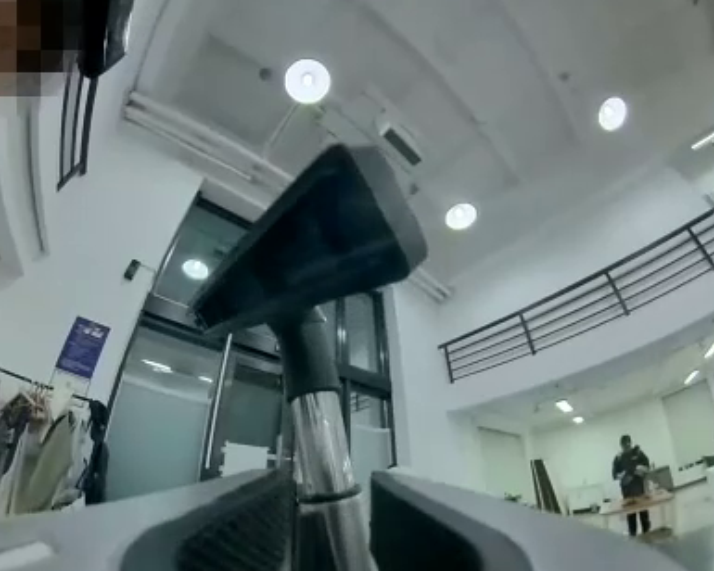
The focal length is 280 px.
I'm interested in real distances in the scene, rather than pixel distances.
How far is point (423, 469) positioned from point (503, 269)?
154.83 inches

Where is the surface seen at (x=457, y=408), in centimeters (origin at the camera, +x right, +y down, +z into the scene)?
(179.1, 209.6, 451.2)

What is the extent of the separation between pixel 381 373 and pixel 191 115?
16.407 feet

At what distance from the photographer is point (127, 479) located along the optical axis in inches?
60.96

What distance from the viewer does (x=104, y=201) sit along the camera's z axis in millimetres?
2373

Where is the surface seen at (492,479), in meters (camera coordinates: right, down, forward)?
(2.850, 3.780, 4.625)

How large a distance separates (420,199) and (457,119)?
1.511 metres

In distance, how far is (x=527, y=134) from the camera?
4.355 meters

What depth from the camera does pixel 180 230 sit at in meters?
3.229

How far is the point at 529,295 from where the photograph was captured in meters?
4.626

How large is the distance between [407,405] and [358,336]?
1386mm

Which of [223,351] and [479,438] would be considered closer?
[223,351]

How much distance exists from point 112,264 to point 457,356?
5.392 m

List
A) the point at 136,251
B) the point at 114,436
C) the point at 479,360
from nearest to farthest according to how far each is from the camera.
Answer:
the point at 114,436
the point at 136,251
the point at 479,360

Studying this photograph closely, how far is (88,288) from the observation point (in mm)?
1873

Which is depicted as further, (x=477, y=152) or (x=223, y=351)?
(x=477, y=152)

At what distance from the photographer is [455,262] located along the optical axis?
6.055m

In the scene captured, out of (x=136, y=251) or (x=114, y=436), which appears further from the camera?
(x=136, y=251)

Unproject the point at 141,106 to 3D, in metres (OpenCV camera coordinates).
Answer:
(-2.789, -2.561, 2.973)

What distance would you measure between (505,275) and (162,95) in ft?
21.164

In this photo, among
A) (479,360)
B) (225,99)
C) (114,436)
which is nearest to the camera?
(114,436)

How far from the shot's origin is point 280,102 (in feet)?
12.077

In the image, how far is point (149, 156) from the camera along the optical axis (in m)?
3.071
